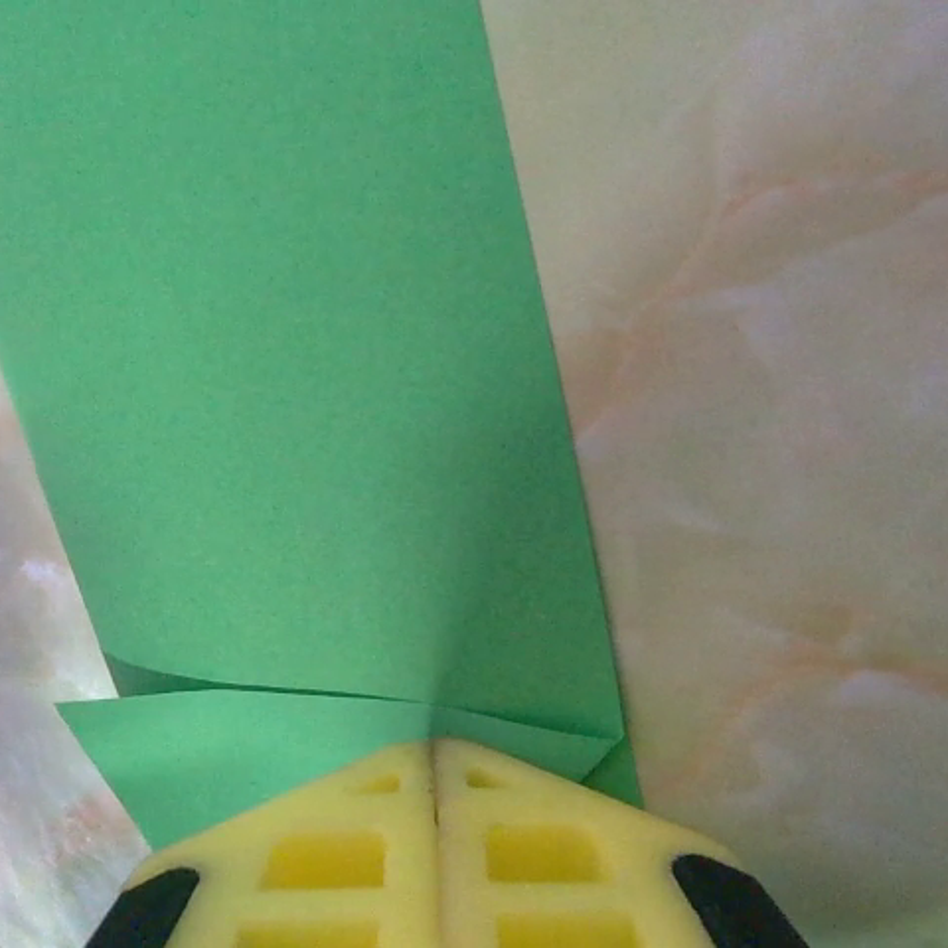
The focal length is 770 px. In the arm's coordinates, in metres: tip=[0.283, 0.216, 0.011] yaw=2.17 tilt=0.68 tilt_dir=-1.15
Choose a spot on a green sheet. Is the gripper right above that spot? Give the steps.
Green sheet: at (237, 216)
Where the gripper would land: (443, 768)
Error right in the image: about -0.026 m
Error up in the image: about 0.065 m
Image right, in the arm's axes = (cos(yaw), sin(yaw)) = (cos(2.17), sin(2.17)) = (-0.564, 0.826)
Image up, in the arm's axes = (-sin(yaw), cos(yaw)) = (-0.826, -0.564)
Move = error right * image right + error up * image up = -0.026 * (-0.564, 0.826) + 0.065 * (-0.826, -0.564) = (-0.039, -0.058) m
Goal = tip + move = (0.283, 0.216) + (-0.039, -0.058) = (0.244, 0.158) m
Length of the move = sqrt((-0.039)^2 + (-0.058)^2) = 0.070 m
Lined up (within 0.02 m)? 0.070 >= 0.02, so no
